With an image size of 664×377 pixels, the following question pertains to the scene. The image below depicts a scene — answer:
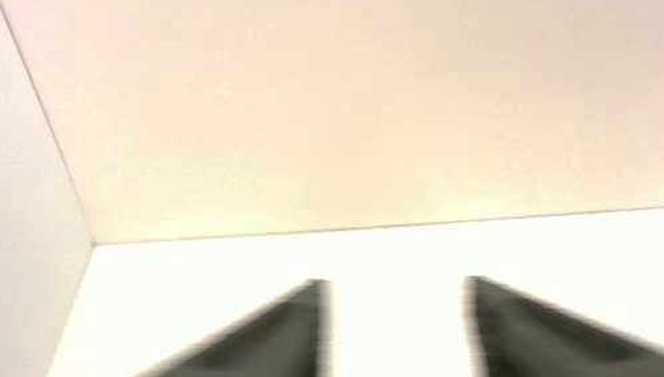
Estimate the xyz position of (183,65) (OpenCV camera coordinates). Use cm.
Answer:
(-13.9, -11.6, 55.2)

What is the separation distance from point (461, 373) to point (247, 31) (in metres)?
0.37

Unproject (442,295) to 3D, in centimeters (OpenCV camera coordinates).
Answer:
(11.2, 10.8, 57.5)

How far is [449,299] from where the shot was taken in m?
0.57

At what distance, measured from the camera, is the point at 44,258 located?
563 mm

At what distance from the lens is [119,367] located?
53.7 cm

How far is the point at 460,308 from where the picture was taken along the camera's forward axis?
0.56m

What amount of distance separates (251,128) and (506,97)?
0.853ft

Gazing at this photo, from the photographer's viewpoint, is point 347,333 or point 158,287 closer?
point 347,333

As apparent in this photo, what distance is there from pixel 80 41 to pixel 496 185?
44.4 cm

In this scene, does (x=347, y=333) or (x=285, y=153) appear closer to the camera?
(x=347, y=333)

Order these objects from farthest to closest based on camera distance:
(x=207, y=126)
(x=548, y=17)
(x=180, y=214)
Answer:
1. (x=180, y=214)
2. (x=207, y=126)
3. (x=548, y=17)

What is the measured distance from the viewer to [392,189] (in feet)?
2.08

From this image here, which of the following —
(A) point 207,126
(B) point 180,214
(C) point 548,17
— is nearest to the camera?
(C) point 548,17

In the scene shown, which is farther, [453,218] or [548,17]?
[453,218]

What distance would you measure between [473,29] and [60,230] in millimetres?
457

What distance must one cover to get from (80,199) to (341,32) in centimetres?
34.0

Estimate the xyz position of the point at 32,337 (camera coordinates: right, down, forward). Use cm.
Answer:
(-27.0, 13.5, 52.7)

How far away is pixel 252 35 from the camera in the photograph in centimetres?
53.5

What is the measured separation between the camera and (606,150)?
2.005 ft

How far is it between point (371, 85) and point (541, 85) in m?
0.17

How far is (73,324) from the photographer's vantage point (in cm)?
58.4

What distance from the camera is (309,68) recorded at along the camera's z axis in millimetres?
554
